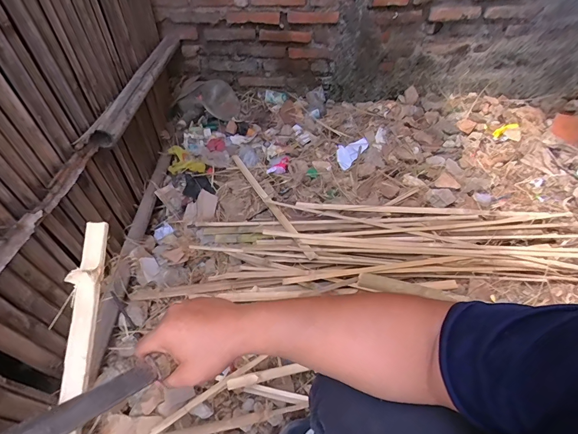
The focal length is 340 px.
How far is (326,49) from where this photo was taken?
4.489 ft

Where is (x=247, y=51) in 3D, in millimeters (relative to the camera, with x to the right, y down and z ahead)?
(-172, -691, 1415)

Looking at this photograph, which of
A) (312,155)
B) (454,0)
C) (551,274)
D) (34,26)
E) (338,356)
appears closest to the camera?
(338,356)

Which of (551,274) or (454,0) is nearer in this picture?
(551,274)

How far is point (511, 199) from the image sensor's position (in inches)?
45.72

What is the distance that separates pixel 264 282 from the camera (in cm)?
89.0

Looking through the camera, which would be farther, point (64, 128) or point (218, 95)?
point (218, 95)

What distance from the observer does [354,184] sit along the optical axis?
1159 mm

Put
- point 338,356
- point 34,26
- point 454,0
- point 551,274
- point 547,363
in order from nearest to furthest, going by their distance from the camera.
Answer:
point 547,363
point 338,356
point 34,26
point 551,274
point 454,0

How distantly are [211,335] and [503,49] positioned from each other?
1.813 metres

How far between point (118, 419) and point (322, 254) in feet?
1.897

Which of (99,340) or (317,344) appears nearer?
(317,344)

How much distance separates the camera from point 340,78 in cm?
144.8

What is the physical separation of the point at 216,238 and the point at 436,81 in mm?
1120

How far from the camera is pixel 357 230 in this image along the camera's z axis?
99.1 centimetres

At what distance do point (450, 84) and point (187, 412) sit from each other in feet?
4.867

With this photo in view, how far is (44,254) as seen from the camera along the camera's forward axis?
0.681 meters

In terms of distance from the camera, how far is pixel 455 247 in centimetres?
95.9

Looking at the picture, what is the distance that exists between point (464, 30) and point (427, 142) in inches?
21.06

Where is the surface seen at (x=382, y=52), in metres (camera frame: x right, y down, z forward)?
(0.383, -0.674, 1.384)

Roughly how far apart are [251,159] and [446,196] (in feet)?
2.230

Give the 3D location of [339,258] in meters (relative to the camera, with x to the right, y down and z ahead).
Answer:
(0.139, 0.112, 0.921)

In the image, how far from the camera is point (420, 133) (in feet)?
4.453
